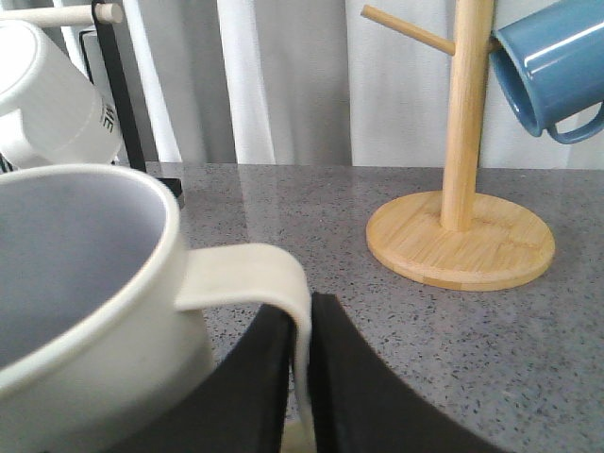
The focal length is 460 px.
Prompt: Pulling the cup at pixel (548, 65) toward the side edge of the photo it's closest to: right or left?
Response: right

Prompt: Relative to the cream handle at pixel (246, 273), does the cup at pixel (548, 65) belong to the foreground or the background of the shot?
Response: the background

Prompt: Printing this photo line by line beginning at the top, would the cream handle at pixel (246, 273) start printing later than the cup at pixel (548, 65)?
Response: yes

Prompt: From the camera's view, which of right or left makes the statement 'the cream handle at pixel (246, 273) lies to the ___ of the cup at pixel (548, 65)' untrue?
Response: right

